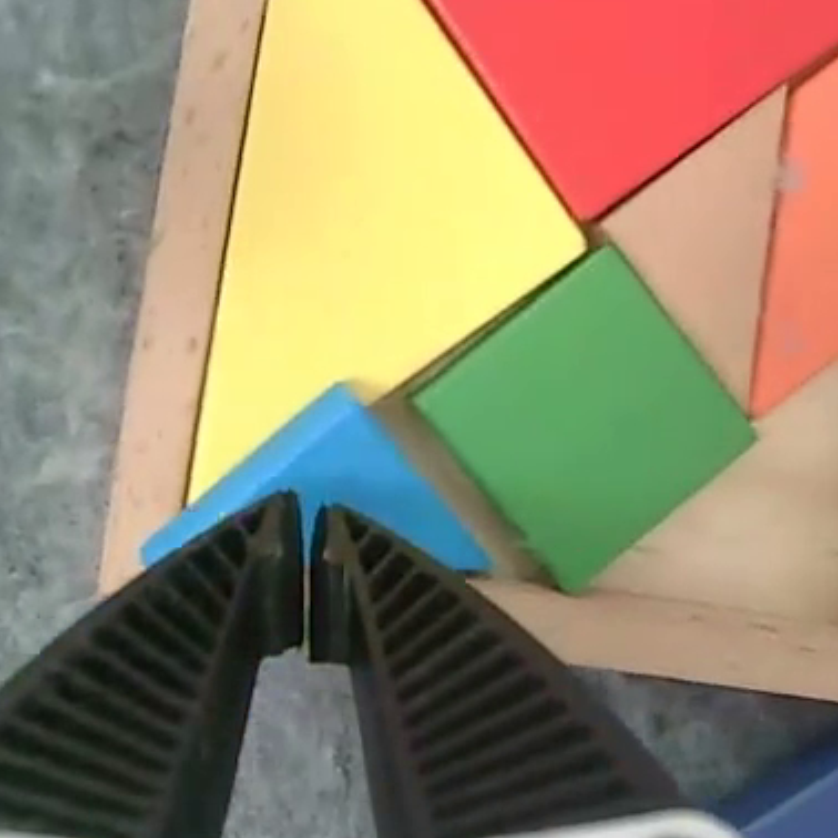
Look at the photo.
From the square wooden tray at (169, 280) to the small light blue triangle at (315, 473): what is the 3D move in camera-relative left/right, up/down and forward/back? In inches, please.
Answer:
right by 1, down by 1, back by 0
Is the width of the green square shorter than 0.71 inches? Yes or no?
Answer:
no
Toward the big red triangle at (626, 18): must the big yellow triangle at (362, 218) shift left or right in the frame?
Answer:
right
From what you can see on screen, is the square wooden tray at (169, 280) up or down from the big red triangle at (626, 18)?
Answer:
down
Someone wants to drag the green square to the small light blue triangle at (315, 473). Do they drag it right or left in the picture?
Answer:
left
